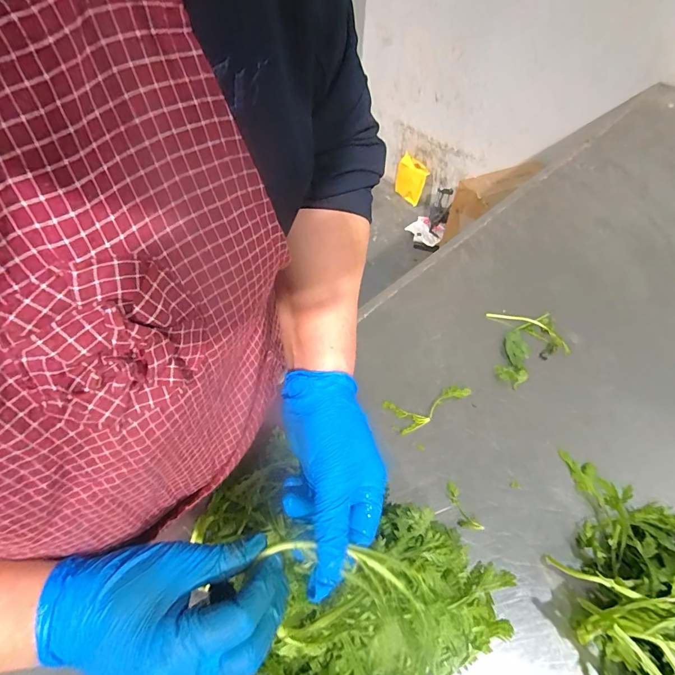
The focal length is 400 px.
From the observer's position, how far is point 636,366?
1.953 ft

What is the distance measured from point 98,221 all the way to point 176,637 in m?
0.213

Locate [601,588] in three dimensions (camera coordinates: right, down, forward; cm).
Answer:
(26.0, 24.7, 39.3)

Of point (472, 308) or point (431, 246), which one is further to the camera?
point (431, 246)

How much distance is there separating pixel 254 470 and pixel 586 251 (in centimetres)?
67.3

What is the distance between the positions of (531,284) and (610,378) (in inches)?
7.66

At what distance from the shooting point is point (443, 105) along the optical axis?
5.904 ft

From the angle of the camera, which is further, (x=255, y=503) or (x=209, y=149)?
(x=255, y=503)

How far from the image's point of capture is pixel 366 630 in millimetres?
359

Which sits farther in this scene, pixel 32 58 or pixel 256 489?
pixel 256 489

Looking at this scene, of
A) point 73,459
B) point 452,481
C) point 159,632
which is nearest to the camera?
point 73,459

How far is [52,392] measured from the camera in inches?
6.25

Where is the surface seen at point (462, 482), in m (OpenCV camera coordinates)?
(0.146, 0.169, 0.465)

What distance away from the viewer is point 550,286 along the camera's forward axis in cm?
68.5

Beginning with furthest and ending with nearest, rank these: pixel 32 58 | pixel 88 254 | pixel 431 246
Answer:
pixel 431 246 → pixel 88 254 → pixel 32 58

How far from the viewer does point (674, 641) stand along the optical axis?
318mm

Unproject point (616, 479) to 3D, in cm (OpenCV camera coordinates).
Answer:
(33.5, 16.9, 47.8)

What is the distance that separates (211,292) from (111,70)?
9.0 cm

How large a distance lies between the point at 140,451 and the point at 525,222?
790 millimetres

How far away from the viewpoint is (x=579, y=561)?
419mm

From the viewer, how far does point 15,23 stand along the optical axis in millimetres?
114

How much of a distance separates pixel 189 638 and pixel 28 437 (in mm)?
138

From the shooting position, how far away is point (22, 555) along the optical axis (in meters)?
0.230
